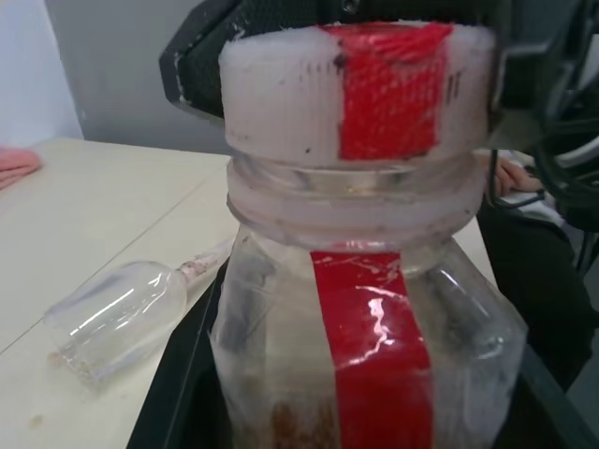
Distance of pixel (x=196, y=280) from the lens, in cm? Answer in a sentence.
Pixel (x=196, y=280) has a depth from the camera of 33.5 cm.
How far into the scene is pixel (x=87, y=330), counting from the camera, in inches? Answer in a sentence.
From the viewpoint of this photo, pixel (x=87, y=330) is 10.6 in away.
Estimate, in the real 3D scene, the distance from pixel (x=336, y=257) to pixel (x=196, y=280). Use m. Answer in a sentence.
The 3D distance between pixel (x=336, y=257) and pixel (x=196, y=280) comes to 0.294 m.
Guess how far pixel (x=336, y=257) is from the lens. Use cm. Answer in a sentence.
In camera coordinates, pixel (x=336, y=257) has a depth of 6.1 cm.
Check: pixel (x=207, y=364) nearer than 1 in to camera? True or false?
False
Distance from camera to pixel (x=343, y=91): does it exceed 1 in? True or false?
True
